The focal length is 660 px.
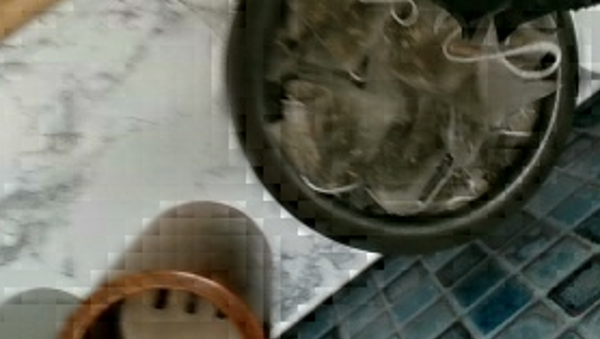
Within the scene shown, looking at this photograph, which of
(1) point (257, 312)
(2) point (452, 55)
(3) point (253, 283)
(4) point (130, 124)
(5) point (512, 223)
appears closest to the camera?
(2) point (452, 55)

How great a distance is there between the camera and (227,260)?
0.33m

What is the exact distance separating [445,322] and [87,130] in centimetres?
24.2

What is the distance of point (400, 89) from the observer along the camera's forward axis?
0.28 m

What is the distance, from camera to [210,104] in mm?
421

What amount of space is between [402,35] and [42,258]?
0.28 metres

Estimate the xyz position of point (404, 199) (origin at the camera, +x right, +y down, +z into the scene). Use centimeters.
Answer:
(4.6, 1.3, 28.9)

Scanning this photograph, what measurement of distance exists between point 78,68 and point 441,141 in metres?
0.24

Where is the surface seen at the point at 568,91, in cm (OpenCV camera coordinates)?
(11.9, -3.4, 28.4)

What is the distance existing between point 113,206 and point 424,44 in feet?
0.78

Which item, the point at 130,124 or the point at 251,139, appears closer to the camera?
the point at 251,139

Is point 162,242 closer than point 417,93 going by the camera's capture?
No

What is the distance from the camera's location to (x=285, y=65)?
28.0 cm

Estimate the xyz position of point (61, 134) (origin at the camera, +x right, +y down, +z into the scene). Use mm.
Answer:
(-143, -21, 421)

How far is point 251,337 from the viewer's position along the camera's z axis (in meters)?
0.29

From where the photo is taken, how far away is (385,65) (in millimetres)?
279

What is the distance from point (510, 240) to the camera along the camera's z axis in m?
0.36

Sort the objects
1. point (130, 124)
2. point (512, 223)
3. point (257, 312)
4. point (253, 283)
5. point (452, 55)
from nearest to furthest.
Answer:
1. point (452, 55)
2. point (257, 312)
3. point (253, 283)
4. point (512, 223)
5. point (130, 124)

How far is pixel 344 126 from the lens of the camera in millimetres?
273

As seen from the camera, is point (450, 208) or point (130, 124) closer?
point (450, 208)

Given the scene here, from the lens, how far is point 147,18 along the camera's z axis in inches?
16.16

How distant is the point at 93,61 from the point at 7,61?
49 mm

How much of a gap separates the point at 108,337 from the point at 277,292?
13.1 centimetres
